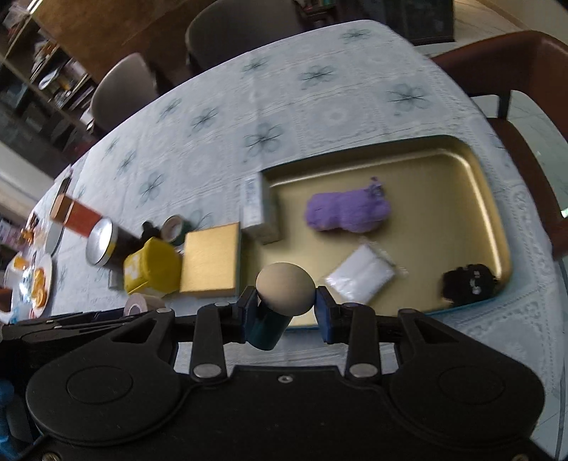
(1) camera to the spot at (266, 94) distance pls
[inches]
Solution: Approximately 18.5 in.
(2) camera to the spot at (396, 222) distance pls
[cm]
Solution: I'd say 29.0 cm.
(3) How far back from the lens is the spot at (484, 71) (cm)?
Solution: I'd say 45.3 cm.
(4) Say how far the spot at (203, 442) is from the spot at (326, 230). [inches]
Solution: Roughly 11.5 in.
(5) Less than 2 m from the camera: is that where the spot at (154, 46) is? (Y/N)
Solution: Y
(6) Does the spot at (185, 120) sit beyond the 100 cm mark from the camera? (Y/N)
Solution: N
